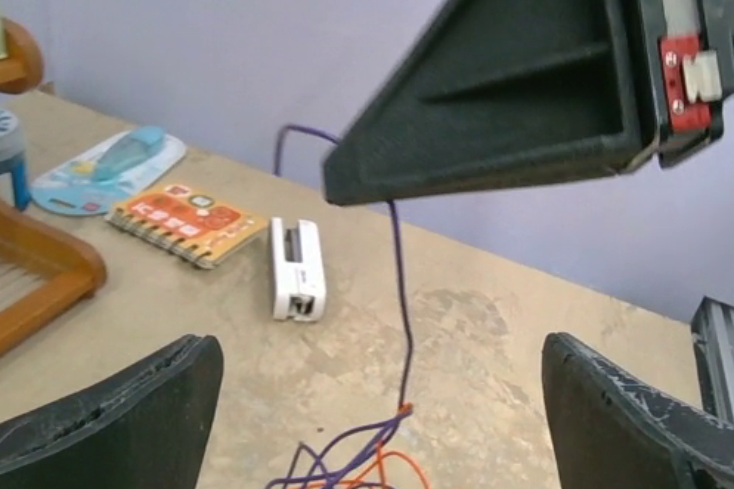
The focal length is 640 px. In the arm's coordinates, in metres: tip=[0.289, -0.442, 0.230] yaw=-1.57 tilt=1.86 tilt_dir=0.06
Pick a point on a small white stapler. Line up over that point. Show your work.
Small white stapler: at (299, 284)
Spot straight below the gripper: below the image
Error right in the image ≈ -0.039 m
Error up in the image ≈ 0.265 m
Image right, in the arm's axes = (cos(yaw), sin(yaw)) = (cos(-1.57), sin(-1.57)) = (0.001, -1.000)
Image up, in the arm's axes = (-sin(yaw), cos(yaw)) = (1.000, 0.001)
Move = error right · image right + error up · image up = -0.039 · (0.001, -1.000) + 0.265 · (1.000, 0.001) = (0.265, 0.039) m
New position = tip + move = (0.289, -0.442) + (0.265, 0.039) = (0.554, -0.403) m
Distance to move = √(0.265² + 0.039²) = 0.268 m
Lined up before moving (within 0.02 m)? 0.268 ≥ 0.02, so no
